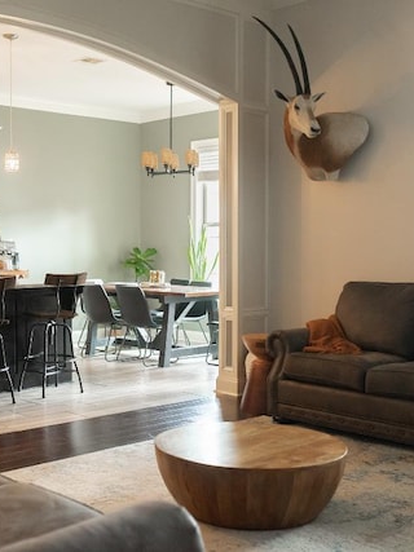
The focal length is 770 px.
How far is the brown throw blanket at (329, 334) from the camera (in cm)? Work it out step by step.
Opposite edges: (304, 350), (361, 350)
Real span ≈ 39.7 cm
Span in pixels = 361 − 304 = 57 px
Distance = focal length × real span ÷ span in pixels = 770 × 39.7 ÷ 57 = 536.3 cm
